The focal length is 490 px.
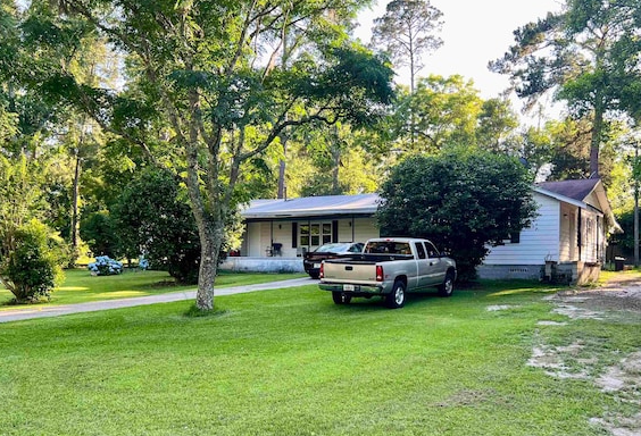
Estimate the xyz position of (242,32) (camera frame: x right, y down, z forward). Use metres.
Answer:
(-1.71, -4.08, 10.73)

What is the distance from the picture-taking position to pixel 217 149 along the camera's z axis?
1089cm

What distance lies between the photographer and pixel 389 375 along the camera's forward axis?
5754mm

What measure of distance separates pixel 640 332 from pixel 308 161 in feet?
125

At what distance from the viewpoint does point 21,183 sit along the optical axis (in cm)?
1353

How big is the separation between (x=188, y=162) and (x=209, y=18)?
9.89 ft

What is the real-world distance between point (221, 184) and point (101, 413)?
872cm

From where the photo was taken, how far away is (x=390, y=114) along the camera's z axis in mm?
11403

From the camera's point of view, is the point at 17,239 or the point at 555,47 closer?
the point at 17,239

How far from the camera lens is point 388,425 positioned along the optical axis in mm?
4247

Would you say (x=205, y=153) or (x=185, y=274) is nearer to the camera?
(x=205, y=153)

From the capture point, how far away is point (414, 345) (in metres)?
7.24

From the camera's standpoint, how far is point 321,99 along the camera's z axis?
10.5 m

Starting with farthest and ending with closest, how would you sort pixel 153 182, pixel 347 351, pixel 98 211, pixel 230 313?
pixel 98 211, pixel 153 182, pixel 230 313, pixel 347 351

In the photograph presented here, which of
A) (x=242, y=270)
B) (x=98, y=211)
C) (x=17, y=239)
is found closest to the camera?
(x=17, y=239)

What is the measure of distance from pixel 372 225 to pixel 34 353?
1690 cm

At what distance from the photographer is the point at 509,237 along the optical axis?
573 inches

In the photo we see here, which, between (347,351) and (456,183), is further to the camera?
(456,183)

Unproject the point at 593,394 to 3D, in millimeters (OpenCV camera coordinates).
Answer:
(2898, 1872, 5127)

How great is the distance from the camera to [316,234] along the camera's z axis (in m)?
24.2

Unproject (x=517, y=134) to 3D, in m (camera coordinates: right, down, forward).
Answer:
(14.77, -6.26, 36.17)

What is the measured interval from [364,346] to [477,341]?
1802 mm

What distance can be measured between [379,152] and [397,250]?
20.4 m
